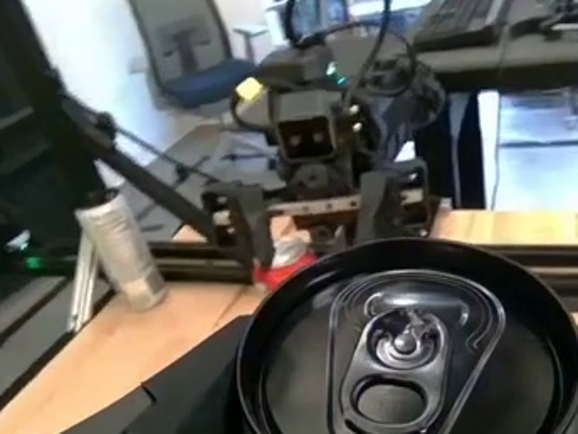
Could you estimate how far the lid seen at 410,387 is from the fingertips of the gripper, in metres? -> Estimated at 0.025 metres.
